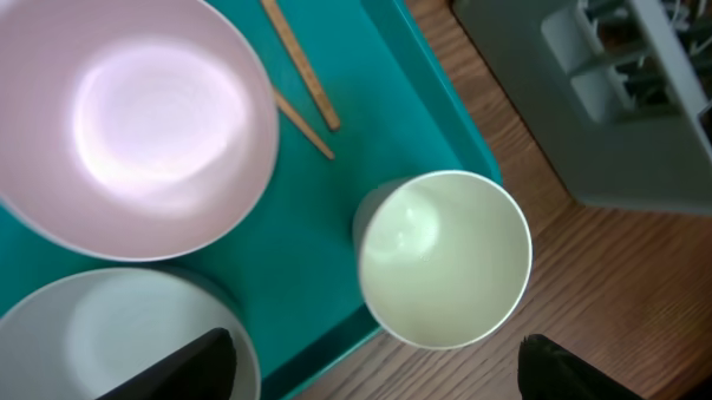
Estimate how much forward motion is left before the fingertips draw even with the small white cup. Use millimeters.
~89 mm.
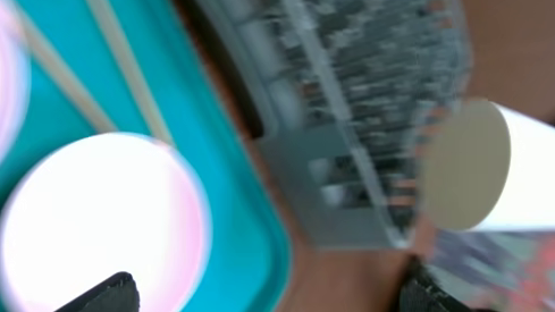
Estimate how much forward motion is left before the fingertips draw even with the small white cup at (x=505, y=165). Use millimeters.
~84 mm.
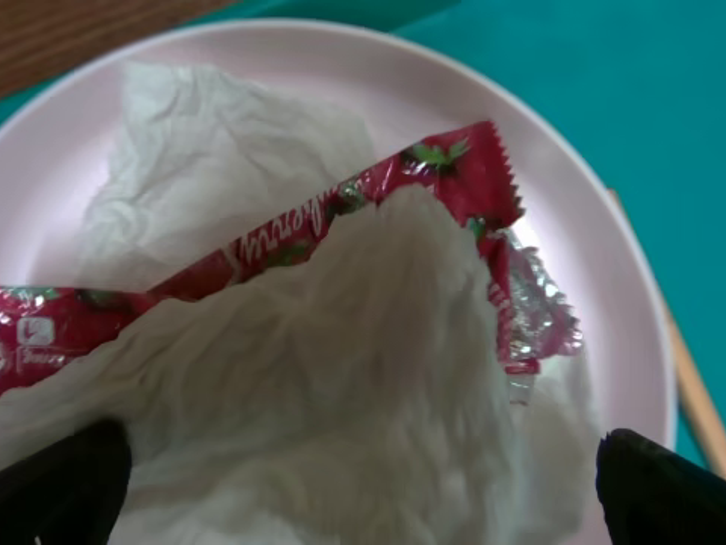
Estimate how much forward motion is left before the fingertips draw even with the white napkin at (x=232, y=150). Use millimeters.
~49 mm.
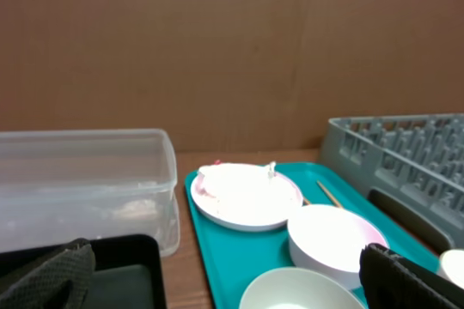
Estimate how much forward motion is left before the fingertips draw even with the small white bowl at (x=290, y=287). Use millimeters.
~128 mm.
